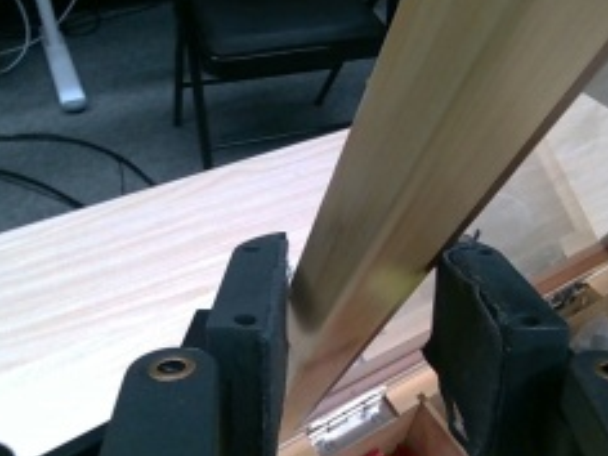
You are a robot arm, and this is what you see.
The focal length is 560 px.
Depth check: is point [408, 354] in front of point [191, 431] from the camera's point of view?
a: Yes b: No
Answer: b: No
depth from camera for point [55, 266]
a: 1.825 meters b: 1.080 meters c: 0.640 meters d: 0.379 meters
Answer: d: 0.379 meters
Hey, which is nearer the camera, point [449, 63] or point [331, 155]?
a: point [449, 63] b: point [331, 155]
Answer: a: point [449, 63]
